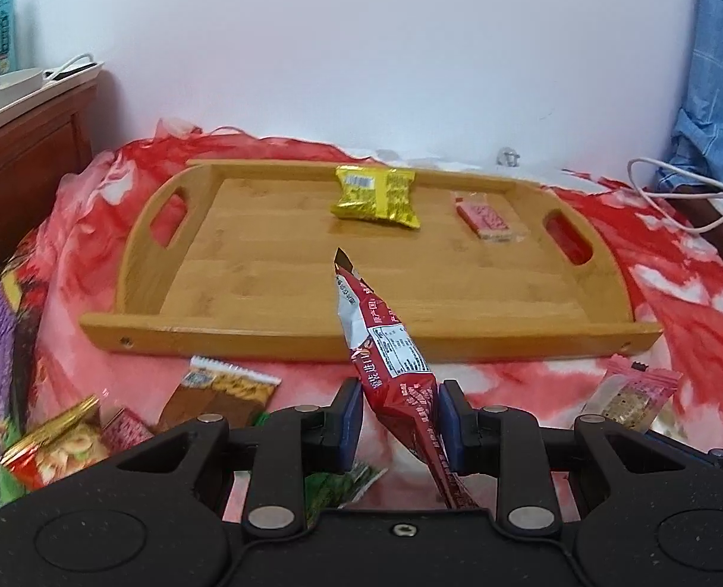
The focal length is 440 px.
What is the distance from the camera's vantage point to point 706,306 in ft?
1.10

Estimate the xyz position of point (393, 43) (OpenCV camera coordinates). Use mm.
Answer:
(38, -354, 557)

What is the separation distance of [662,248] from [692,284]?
0.254ft

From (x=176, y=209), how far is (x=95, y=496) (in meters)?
0.33

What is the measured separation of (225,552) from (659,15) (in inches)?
32.69

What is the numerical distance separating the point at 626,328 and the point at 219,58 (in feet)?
2.00

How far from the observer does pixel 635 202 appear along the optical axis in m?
0.58

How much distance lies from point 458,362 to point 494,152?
1.664 feet

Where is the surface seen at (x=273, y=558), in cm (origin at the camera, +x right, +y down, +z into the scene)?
(-1.3, 3.7, 5.4)

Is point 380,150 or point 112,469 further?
point 380,150

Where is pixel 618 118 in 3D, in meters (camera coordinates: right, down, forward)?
(0.429, -0.298, 0.619)

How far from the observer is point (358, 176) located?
0.40 m

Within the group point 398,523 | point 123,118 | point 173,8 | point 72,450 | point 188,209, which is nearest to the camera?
point 398,523

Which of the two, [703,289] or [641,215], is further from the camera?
[641,215]

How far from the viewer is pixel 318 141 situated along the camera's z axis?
64.1 cm

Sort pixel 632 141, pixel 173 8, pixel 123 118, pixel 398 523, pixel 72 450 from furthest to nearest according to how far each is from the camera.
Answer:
pixel 632 141, pixel 123 118, pixel 173 8, pixel 72 450, pixel 398 523

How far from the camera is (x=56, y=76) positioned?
46.3 cm

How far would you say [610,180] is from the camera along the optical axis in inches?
25.66

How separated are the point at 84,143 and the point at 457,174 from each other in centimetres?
50.3

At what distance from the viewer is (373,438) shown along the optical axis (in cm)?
21.8

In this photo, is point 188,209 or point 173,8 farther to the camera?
point 173,8

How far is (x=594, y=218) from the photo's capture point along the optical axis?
460 millimetres

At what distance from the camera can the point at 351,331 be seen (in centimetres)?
17.4
